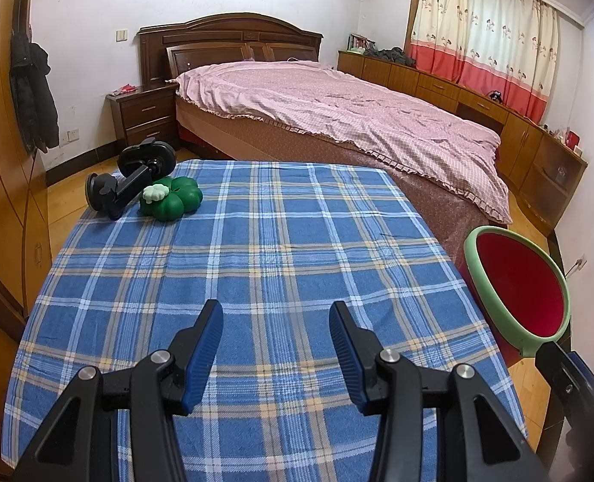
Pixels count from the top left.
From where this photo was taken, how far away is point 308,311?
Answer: 26.0 centimetres
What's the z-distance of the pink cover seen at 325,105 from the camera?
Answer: 112.4 centimetres
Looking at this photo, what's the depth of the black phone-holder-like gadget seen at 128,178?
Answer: 33.1 centimetres
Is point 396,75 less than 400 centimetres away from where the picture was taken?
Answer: yep
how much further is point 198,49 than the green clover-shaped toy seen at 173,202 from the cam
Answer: 123.2 centimetres
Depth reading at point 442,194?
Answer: 74.2 centimetres
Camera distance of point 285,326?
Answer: 24.4 centimetres
